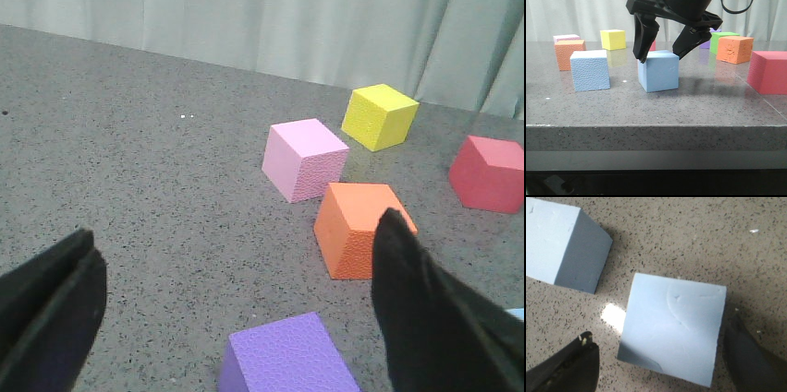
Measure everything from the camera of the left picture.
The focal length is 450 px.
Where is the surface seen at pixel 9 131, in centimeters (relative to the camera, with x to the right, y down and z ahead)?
(-27.1, -7.0, 48.0)

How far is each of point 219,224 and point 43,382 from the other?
345 mm

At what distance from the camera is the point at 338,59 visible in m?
0.690

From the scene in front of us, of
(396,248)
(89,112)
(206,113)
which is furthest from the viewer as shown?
(206,113)

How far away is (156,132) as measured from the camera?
52.7 centimetres

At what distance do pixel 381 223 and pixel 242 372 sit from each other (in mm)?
175

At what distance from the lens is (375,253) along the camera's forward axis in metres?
0.112

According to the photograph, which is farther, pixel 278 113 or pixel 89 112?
pixel 278 113

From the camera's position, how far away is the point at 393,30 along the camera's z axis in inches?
25.80

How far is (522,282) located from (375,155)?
0.212 metres

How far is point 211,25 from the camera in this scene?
2.196ft

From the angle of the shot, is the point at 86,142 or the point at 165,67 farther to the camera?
the point at 165,67

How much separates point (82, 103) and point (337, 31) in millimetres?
375

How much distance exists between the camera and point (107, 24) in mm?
681

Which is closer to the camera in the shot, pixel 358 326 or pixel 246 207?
pixel 358 326

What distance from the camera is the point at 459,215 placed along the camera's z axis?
1.647 ft

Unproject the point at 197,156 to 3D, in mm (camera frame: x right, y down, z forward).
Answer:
(-72, -45, 504)

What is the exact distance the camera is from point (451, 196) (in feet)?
1.725

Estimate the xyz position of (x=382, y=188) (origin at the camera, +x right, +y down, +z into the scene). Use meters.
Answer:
(0.108, -0.007, 0.411)

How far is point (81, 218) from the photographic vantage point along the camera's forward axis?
1.317 ft

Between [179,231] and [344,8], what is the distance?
42.6 cm

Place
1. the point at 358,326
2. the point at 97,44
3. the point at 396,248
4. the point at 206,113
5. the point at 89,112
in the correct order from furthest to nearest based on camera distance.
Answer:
the point at 97,44 > the point at 206,113 > the point at 89,112 > the point at 358,326 > the point at 396,248
